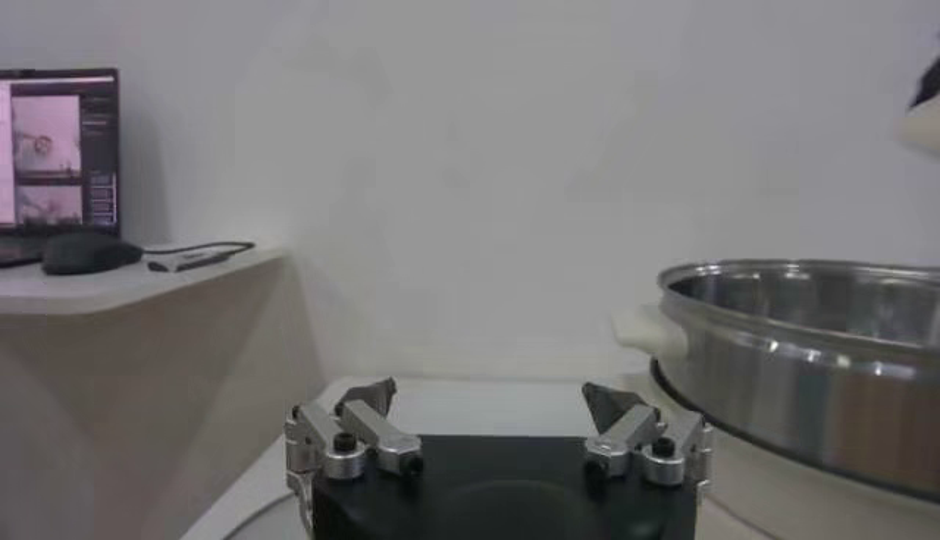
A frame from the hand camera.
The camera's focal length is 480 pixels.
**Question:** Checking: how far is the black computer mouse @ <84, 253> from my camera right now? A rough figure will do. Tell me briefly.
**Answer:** Approximately 515 mm.

